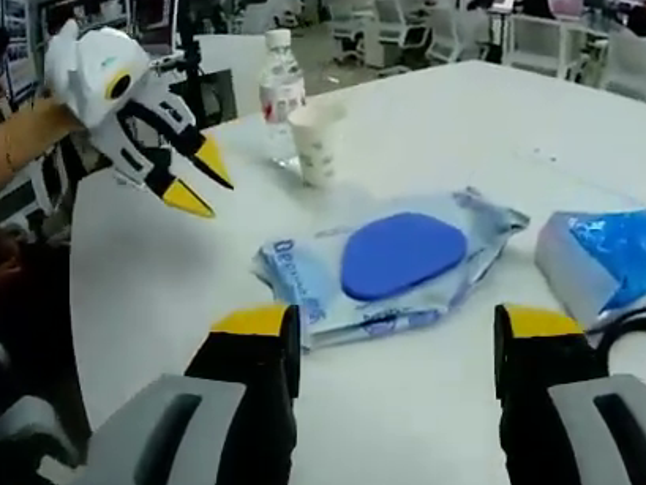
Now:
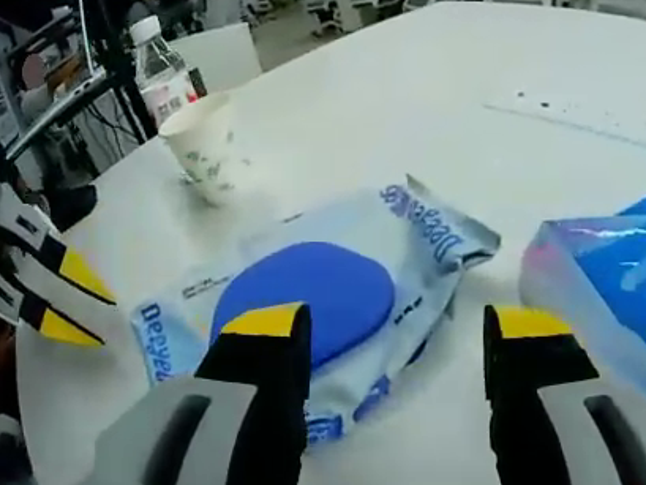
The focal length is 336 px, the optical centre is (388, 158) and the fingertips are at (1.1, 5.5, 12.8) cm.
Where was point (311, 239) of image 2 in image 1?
[412, 211]
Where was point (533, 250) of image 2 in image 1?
[547, 229]
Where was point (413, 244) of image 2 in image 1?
[476, 220]
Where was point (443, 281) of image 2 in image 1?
[498, 238]
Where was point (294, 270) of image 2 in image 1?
[402, 228]
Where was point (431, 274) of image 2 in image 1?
[491, 234]
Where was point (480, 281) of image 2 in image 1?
[513, 250]
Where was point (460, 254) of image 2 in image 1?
[509, 224]
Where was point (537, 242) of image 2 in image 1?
[550, 224]
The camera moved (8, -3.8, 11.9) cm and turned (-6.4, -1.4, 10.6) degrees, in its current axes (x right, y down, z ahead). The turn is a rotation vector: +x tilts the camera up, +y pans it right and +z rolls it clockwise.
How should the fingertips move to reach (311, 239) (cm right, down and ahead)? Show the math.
In image 1: (412, 211)
Lens distortion: small
Without the rotation = (412, 211) rotated by (6.4, 1.4, -10.6) degrees = (426, 167)
Disparity in x = 426 − 311 = 115 px
Pixels from centre = 426 − 388 = 38 px
Depth = (focal length × move right − pixels from centre × move ahead) / disparity = (336 × 8 − 38 × 11.9) / 115 = (2688 − 452.2) / 115 = 2235.8 / 115 = 19.4 cm
Right of the camera ≈ -4.6 cm
Down from the camera ≈ 4.9 cm
From the fingertips = (right, down, depth) − fingertips = (-4.6, 4.9, 19.4) − (1.1, 5.5, 12.8) = (-5.7, -0.6, 6.6) cm
Between the fingers? no
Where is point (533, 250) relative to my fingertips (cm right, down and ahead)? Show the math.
In image 1: (547, 229)
Lens distortion: noticeable, but triangulation still works here
Without the rotation = (547, 229) rotated by (6.4, 1.4, -10.6) degrees = (562, 160)
Disparity in y = 160 − 250 = -90 px
Pixels from centre = 160 − 158 = 2 px
Depth = (focal length × move down − pixels from centre × move ahead) / disparity = (336 × (-3.8) − 2 × 11.9) / (-90) = (-1276.8 − 23.8) / (-90) = -1300.6 / (-90) = 14.5 cm
Right of the camera ≈ 6.8 cm
Down from the camera ≈ 4.3 cm
From the fingertips = (right, down, depth) − fingertips = (6.8, 4.3, 14.5) − (1.1, 5.5, 12.8) = (5.7, -1.2, 1.7) cm
Between the fingers? no
